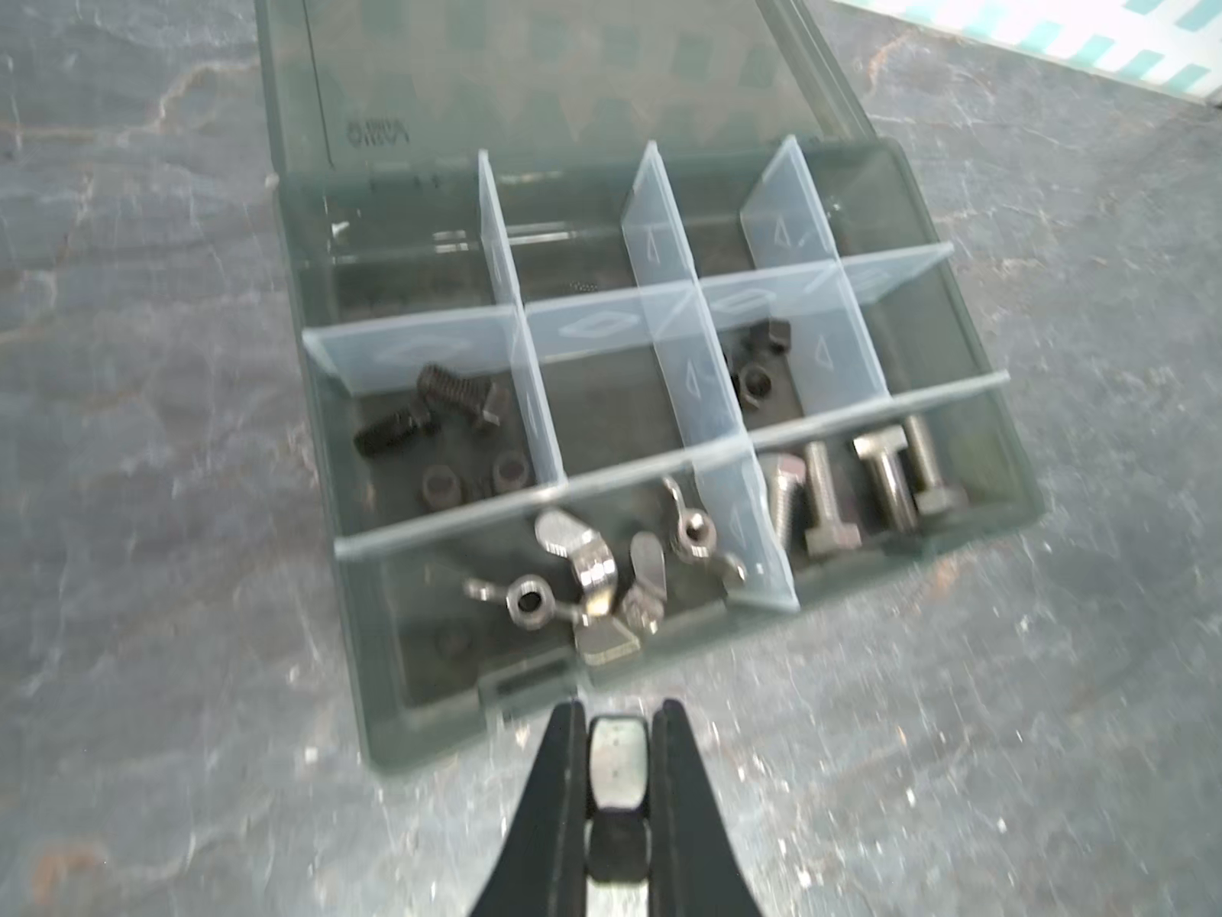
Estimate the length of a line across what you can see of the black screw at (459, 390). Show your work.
Physical size: about 3.6 cm
Edges: (420, 371), (504, 413)
Size in pixels = sqrt((504 - 420)^2 + (413 - 371)^2) = 94 px
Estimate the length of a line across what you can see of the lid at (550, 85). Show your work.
Physical size: about 31.4 cm
Edges: (266, 85), (846, 85)
Size in pixels = 846 - 266 = 580 px
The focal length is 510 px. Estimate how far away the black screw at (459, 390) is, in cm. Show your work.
Distance from the camera = focal length * physical size / size in pixels = 510 * 3.6 / 94 = 19.5 cm
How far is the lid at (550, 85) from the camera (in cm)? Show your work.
Distance from the camera = focal length * physical size / size in pixels = 510 * 31.4 / 580 = 27.6 cm
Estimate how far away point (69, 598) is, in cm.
18.2
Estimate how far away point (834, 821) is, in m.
0.230
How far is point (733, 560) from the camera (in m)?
0.209
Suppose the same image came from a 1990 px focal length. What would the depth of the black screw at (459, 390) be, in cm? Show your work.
Distance from the camera = focal length * physical size / size in pixels = 1990 * 3.6 / 94 = 76.2 cm
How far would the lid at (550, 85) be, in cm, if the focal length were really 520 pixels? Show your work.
Distance from the camera = focal length * physical size / size in pixels = 520 * 31.4 / 580 = 28.2 cm
